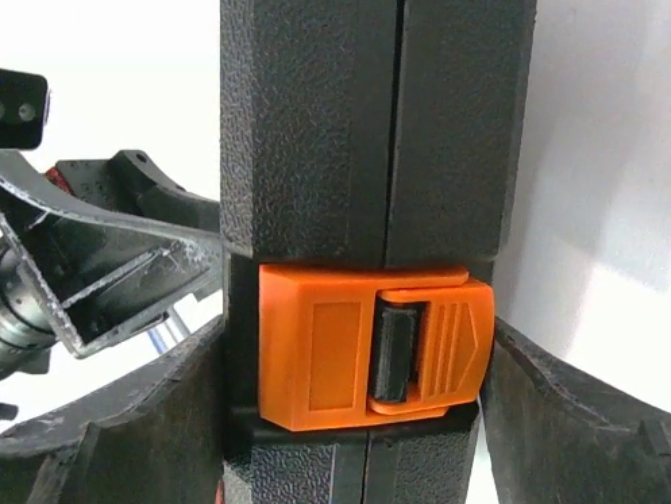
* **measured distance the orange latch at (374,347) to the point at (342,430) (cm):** 2.1
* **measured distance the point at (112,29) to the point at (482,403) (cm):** 58.4
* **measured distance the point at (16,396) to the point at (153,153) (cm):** 37.4
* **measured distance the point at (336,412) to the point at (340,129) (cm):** 6.0
